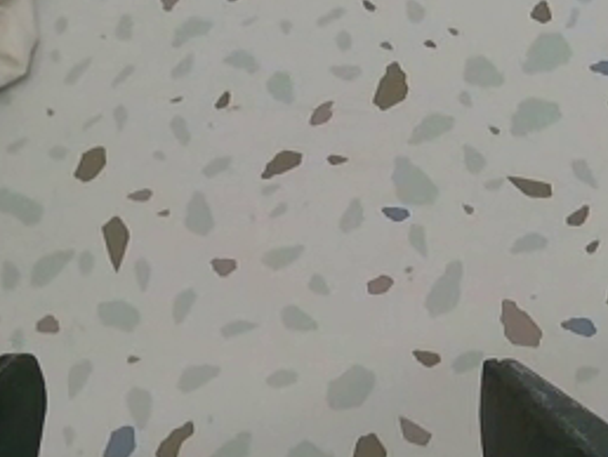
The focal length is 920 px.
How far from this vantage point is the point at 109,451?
350 millimetres

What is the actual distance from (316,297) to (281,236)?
0.033 meters

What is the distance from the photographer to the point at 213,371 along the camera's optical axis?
35.6 cm

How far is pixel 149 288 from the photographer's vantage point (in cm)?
38.1

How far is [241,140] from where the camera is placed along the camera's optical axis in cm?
40.6

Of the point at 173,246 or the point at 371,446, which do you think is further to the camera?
the point at 173,246

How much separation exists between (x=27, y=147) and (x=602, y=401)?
11.03 inches

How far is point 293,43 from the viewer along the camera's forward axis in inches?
16.78

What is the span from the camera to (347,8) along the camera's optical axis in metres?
0.429

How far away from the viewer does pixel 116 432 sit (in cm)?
35.3

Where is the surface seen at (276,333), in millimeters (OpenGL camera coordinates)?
(-11, -41, -357)

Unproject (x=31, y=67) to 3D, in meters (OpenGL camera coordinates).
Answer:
(-0.136, 0.081, -0.460)

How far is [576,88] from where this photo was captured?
0.378 metres

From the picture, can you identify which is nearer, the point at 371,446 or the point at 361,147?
the point at 371,446

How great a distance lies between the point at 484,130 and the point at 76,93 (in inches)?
7.73

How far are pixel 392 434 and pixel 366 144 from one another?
0.411 feet

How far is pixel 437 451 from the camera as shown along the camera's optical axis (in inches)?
12.62

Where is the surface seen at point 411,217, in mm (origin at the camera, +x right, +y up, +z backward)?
(43, 4, -368)

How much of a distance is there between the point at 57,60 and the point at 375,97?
166 millimetres

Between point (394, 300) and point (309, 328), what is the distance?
34 mm
